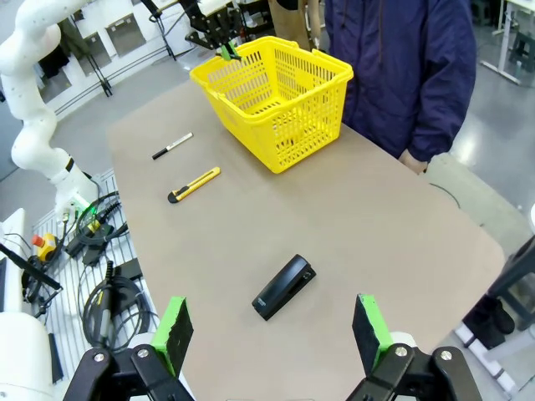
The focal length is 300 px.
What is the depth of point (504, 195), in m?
1.472
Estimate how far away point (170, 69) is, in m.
3.458
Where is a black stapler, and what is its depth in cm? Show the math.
Position in the image: (294, 276)
Endpoints: (258, 312), (308, 262)
Size in pixels = √((308 − 258)² + (312 − 262)²) = 71 px
True size ≈ 11.3 cm
Depth = focal length × true size ÷ size in pixels = 300 × 11.3 ÷ 71 = 47.7 cm
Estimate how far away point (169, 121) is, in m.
0.946
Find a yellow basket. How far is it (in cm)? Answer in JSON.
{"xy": [257, 99], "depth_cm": 85.1}
